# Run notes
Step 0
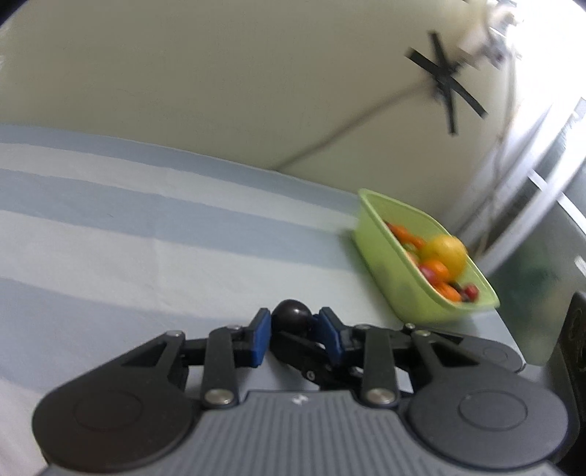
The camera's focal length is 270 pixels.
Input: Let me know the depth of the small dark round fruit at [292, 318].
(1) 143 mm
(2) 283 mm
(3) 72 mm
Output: (1) 143 mm
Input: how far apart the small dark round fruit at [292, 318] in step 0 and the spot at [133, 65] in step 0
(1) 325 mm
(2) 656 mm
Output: (1) 325 mm
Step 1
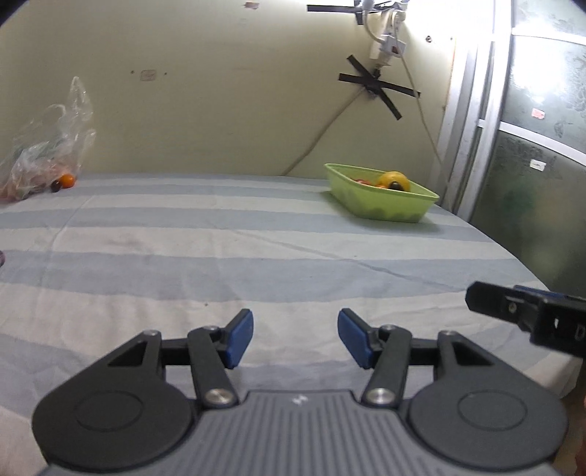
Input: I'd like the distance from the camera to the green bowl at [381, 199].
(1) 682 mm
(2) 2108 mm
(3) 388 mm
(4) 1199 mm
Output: (3) 388 mm
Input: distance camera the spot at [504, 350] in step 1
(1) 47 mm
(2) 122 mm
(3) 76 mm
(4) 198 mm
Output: (4) 198 mm
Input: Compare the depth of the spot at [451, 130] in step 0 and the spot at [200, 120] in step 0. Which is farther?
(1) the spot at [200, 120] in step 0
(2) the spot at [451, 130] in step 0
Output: (2) the spot at [451, 130] in step 0
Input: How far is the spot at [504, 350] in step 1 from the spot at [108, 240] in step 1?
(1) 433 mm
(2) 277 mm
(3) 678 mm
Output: (1) 433 mm
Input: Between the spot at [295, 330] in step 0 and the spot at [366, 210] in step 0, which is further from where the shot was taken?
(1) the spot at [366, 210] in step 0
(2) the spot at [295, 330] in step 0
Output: (1) the spot at [366, 210] in step 0
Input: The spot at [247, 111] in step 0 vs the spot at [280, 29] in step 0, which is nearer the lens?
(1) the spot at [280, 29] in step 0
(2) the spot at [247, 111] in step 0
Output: (1) the spot at [280, 29] in step 0
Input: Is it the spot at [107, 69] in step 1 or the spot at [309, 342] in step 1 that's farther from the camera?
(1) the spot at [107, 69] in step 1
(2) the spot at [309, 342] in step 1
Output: (1) the spot at [107, 69] in step 1
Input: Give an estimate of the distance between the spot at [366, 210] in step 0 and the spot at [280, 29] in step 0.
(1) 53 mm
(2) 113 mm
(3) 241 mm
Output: (3) 241 mm
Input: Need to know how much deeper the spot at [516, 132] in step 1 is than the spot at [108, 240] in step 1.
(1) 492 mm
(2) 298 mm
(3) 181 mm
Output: (3) 181 mm
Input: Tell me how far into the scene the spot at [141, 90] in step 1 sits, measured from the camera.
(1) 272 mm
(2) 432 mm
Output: (2) 432 mm
